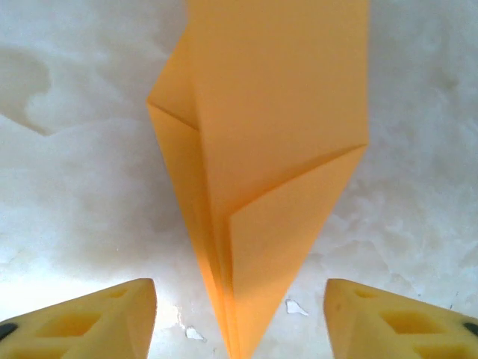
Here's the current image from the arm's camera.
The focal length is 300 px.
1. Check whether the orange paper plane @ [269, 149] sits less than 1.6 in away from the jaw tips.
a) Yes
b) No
b)
